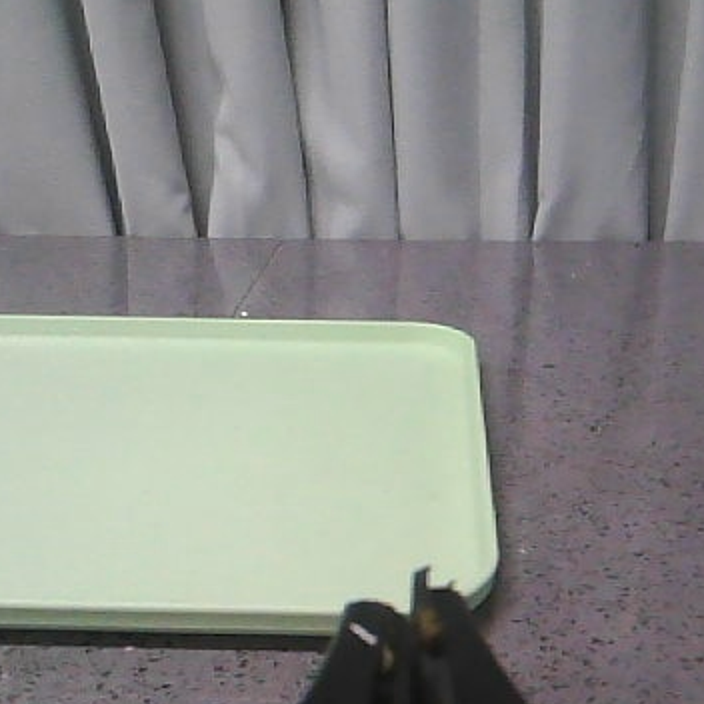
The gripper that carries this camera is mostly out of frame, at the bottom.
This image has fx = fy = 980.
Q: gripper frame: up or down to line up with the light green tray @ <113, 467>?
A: down
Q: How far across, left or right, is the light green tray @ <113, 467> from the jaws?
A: left: 110 mm
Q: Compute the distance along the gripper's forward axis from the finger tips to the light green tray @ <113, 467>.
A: 246 mm
